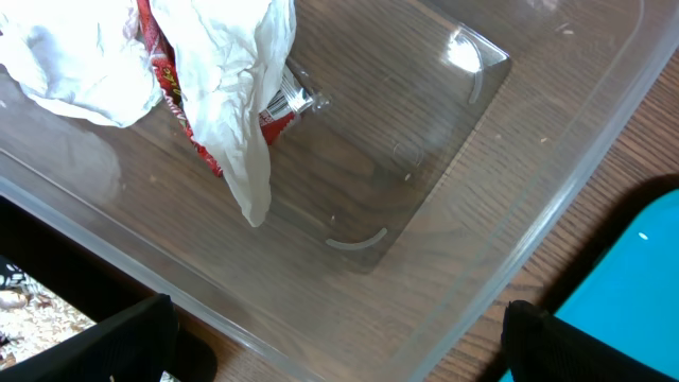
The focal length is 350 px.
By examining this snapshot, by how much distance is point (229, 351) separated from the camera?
0.239m

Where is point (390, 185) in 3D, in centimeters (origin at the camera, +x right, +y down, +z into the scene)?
(3.1, -0.4, 21.4)

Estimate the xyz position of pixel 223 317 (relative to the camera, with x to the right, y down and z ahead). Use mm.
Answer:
(-81, 86, 235)

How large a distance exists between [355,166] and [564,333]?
0.503 ft

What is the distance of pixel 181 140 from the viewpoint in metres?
0.218

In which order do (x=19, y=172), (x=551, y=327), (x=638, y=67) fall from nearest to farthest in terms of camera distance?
(x=551, y=327) → (x=638, y=67) → (x=19, y=172)

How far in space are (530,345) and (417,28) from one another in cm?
17.7

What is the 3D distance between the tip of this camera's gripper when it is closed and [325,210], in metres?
0.126

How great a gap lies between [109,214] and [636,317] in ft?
1.147

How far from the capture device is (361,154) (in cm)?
21.3

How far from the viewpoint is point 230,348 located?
9.37 inches

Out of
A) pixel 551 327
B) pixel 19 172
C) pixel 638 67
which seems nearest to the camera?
pixel 551 327

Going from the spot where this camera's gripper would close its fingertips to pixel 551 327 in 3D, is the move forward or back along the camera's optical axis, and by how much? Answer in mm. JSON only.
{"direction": "back", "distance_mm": 19}

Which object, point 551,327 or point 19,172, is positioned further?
point 19,172

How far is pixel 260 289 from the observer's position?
0.755 ft

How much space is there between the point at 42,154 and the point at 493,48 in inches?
11.53

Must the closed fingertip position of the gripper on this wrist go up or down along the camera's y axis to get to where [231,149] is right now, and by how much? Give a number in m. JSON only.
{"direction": "up", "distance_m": 0.054}

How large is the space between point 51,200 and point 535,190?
0.315 meters

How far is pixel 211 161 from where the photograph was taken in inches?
7.00

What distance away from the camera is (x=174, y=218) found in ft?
0.742

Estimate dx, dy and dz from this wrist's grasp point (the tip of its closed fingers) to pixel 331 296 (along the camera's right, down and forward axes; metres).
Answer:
(-0.006, 0.035, 0.133)

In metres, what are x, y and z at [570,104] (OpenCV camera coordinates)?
(0.135, -0.052, 0.202)

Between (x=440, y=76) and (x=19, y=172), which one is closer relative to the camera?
(x=440, y=76)

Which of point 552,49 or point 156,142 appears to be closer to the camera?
point 552,49

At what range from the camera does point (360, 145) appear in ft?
0.695

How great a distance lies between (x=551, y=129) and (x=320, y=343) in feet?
0.655

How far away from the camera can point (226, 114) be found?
0.542 feet
